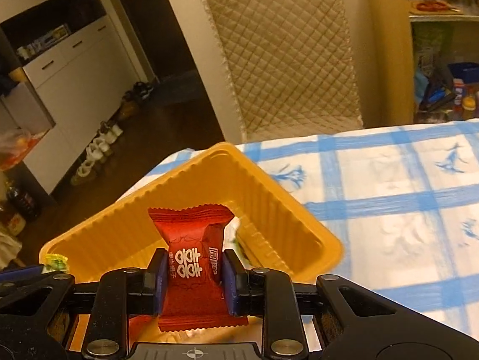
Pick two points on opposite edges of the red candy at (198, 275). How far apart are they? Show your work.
Physical span: about 5.5 cm
Edges: (192, 207), (203, 327)
Span in pixels = sqrt((203 - 192)^2 + (327 - 207)^2) = 121 px
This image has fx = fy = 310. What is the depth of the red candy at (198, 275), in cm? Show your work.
Depth = focal length * physical span / span in pixels = 310 * 5.5 / 121 = 14.1 cm
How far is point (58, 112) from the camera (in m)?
2.10
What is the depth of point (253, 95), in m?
1.02
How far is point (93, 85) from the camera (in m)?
2.43
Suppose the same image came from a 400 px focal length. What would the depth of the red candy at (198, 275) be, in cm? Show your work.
Depth = focal length * physical span / span in pixels = 400 * 5.5 / 121 = 18.2 cm
